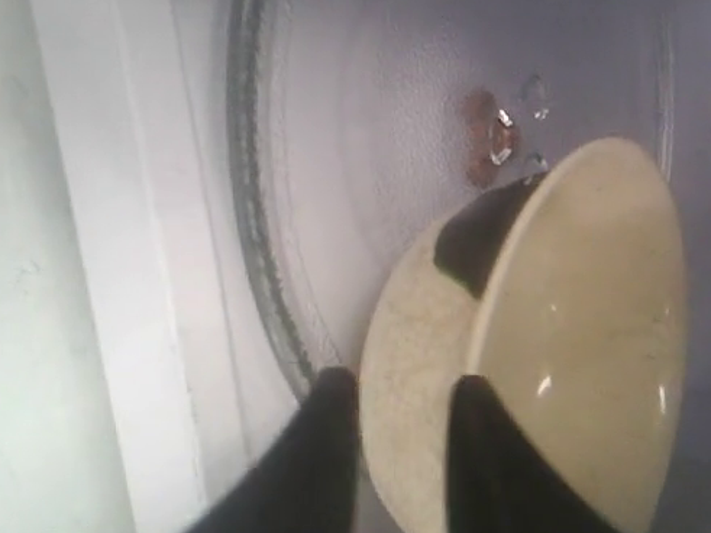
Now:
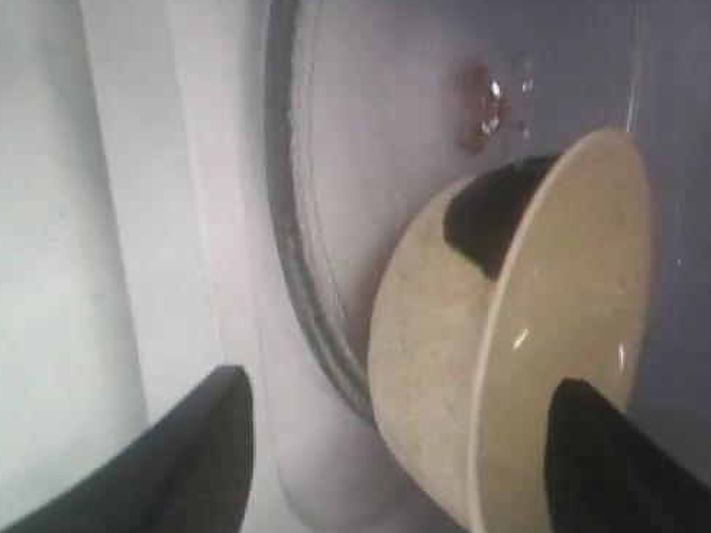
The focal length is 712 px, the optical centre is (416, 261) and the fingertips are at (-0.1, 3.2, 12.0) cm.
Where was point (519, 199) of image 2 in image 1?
[512, 209]
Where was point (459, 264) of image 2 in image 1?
[447, 286]
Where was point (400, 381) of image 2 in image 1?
[388, 426]
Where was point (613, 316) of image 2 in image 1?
[648, 354]
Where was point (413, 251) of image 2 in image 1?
[403, 279]
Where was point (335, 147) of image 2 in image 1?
[317, 177]
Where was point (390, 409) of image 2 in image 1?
[380, 459]
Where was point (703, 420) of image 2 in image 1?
out of view
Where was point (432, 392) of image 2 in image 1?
[419, 436]
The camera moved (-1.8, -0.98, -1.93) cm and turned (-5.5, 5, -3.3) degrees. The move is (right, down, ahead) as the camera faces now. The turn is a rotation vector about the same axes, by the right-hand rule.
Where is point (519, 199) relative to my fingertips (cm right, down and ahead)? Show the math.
Match in image 1: (512, 209)
Lens distortion: small
With the camera's turn undone = (512, 209) rotated by (5.5, -5, 3.3) degrees = (455, 144)
Disparity in x = 455 - 519 = -64 px
Pixels from centre = 455 - 416 = 39 px
Depth = (focal length × move right - pixels from centre × move ahead) / disparity = (712 × (-1.8) - 39 × (-1.93)) / (-64) = (-1281.6 - (-75.27)) / (-64) = -1206.33 / (-64) = 18.8 cm
Right of the camera = (x - centre x) × depth / focal length = (519 - 416) × 18.8 / 712 = 2.7 cm
Down from the camera = (y - centre y) × depth / focal length = (199 - 261) × 18.8 / 712 = -1.6 cm
From the fingertips = (right, down, depth) - fingertips = (2.7, -1.6, 18.8) - (-0.1, 3.2, 12.0) = (2.8, -4.8, 6.8) cm
Between the fingers? no
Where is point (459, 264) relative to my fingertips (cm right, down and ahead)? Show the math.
Match in image 1: (447, 286)
Lens distortion: small
With the camera's turn undone = (447, 286) rotated by (5.5, -5, 3.3) degrees = (385, 218)
Disparity in x = 385 - 459 = -74 px
Pixels from centre = 385 - 416 = -31 px
Depth = (focal length × move right - pixels from centre × move ahead) / disparity = (712 × (-1.8) - (-31) × (-1.93)) / (-74) = (-1281.6 - 59.83) / (-74) = -1341.43 / (-74) = 18.1 cm
Right of the camera = (x - centre x) × depth / focal length = (459 - 416) × 18.1 / 712 = 1.1 cm
Down from the camera = (y - centre y) × depth / focal length = (264 - 261) × 18.1 / 712 = 0.1 cm
From the fingertips = (right, down, depth) - fingertips = (1.1, 0.1, 18.1) - (-0.1, 3.2, 12.0) = (1.2, -3.1, 6.1) cm
Between the fingers? no
